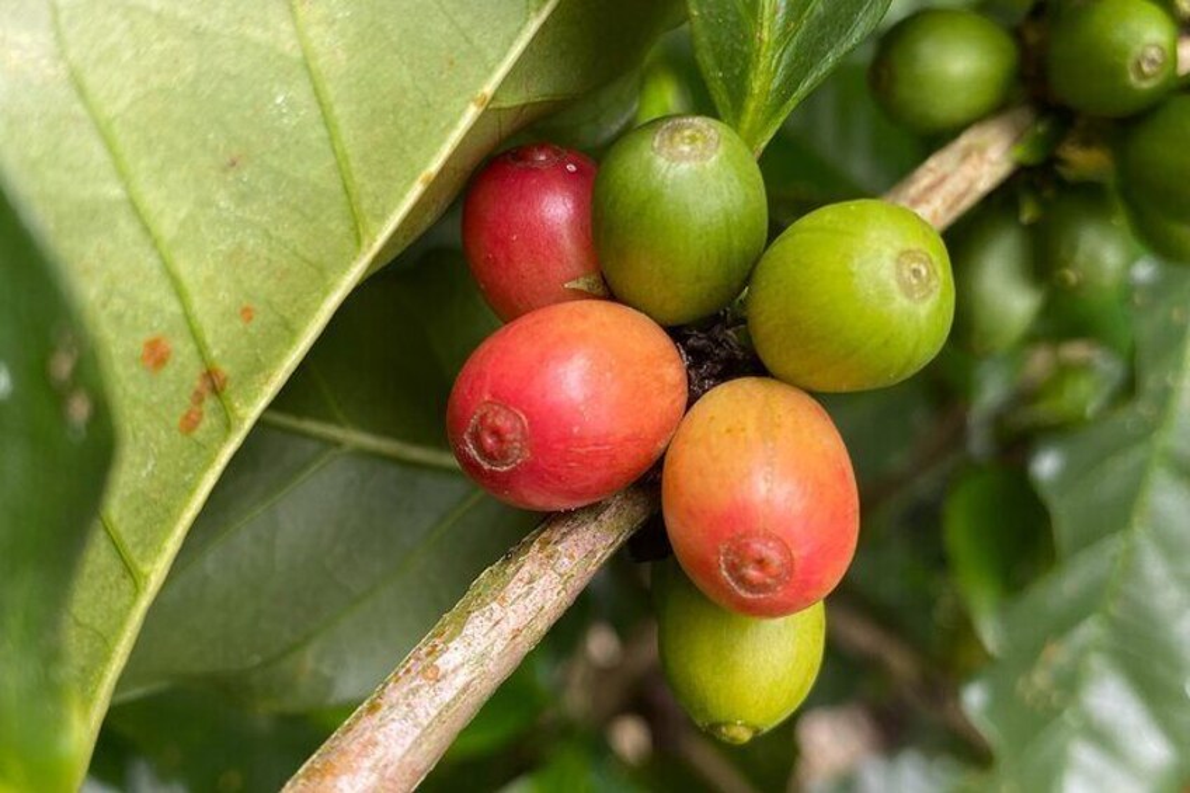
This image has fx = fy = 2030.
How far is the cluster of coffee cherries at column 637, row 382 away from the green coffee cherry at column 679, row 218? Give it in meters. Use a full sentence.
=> The distance of the cluster of coffee cherries at column 637, row 382 from the green coffee cherry at column 679, row 218 is about 0.011m.
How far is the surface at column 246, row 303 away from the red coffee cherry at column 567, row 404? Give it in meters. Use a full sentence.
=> The distance of the surface at column 246, row 303 from the red coffee cherry at column 567, row 404 is about 0.023m.
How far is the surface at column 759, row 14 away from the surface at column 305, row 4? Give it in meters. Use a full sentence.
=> The distance of the surface at column 759, row 14 from the surface at column 305, row 4 is about 0.031m.
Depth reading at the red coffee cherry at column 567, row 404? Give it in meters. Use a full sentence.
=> Relative to the camera, the red coffee cherry at column 567, row 404 sits at a depth of 0.125m.
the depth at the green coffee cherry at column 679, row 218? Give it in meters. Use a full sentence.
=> The green coffee cherry at column 679, row 218 sits 0.130m from the camera.
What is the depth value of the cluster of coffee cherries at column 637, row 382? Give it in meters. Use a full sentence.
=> The z-distance from the camera to the cluster of coffee cherries at column 637, row 382 is 0.128m.
